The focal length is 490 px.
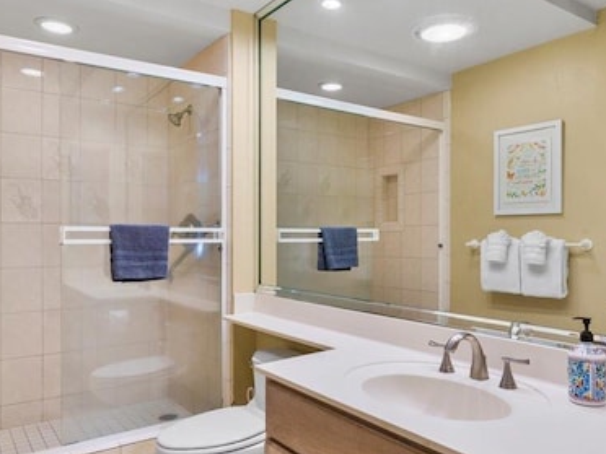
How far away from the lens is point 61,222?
2869mm

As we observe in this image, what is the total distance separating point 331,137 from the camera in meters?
2.52

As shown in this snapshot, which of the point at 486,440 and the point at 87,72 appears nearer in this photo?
the point at 486,440

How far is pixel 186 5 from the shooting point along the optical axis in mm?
2550

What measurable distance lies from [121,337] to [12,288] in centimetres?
71

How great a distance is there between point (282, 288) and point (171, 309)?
723 millimetres

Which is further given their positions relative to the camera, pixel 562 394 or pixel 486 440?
pixel 562 394

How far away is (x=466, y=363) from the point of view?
4.95 ft

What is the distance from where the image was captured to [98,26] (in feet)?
8.72

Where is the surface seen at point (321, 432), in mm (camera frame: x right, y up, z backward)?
(51, -554, -1283)

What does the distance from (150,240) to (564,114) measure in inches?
73.2

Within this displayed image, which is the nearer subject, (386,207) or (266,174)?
(386,207)

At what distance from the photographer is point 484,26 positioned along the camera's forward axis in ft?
5.69

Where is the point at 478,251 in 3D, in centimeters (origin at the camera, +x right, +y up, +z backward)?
(61, -9, -167)

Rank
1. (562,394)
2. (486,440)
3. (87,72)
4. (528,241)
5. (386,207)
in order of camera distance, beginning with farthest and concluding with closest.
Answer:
(87,72) > (386,207) > (528,241) > (562,394) > (486,440)

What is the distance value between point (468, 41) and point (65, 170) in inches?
86.6

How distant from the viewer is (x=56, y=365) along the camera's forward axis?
293 cm

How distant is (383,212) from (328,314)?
51 centimetres

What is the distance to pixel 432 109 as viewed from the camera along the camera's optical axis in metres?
1.89

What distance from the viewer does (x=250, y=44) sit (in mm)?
2734

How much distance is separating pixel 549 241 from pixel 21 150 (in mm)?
2821

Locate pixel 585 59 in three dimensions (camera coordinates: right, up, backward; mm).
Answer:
(825, 486, -1433)

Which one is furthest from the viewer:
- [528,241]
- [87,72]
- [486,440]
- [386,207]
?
[87,72]
